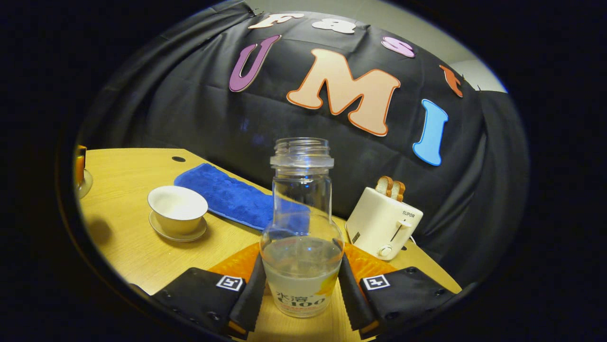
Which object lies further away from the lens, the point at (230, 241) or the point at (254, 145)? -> point at (254, 145)
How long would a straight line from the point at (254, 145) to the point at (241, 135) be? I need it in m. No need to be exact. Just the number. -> 0.07
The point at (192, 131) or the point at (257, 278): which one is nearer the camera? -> point at (257, 278)
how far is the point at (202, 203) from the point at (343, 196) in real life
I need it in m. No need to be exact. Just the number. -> 0.42
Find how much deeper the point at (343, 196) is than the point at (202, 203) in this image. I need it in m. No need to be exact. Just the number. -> 0.29
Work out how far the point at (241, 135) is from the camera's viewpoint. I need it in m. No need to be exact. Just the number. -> 0.46
